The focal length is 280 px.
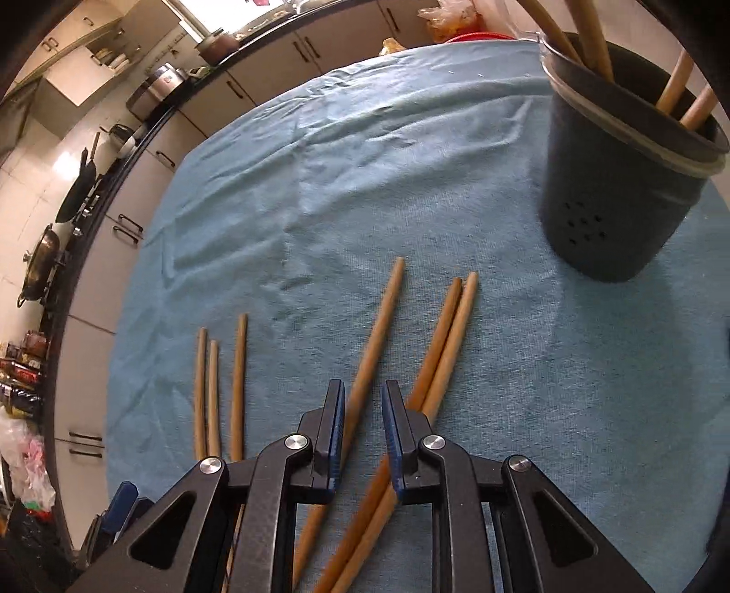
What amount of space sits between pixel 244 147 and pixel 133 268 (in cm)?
23.6

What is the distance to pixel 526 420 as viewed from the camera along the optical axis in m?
0.100

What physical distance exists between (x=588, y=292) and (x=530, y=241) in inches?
1.62

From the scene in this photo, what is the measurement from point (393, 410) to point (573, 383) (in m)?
0.084

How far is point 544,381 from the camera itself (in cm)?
10.2

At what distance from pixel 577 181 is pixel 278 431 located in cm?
18.6

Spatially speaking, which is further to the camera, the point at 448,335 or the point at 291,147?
the point at 291,147

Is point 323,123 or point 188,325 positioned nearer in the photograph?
point 188,325

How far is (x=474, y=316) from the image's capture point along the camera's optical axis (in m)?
0.124

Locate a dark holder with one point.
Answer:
(625, 183)

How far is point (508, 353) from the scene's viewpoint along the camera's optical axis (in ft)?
0.369

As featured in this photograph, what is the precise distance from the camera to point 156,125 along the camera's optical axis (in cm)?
82.1

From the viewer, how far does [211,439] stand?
151 mm

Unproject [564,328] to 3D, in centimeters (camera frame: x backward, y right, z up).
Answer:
(-10.5, 9.5, -0.6)

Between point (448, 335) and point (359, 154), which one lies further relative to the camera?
point (359, 154)

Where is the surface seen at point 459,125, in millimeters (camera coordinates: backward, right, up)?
(-168, 76, 145)

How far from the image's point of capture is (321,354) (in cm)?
14.7

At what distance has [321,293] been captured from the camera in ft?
0.525
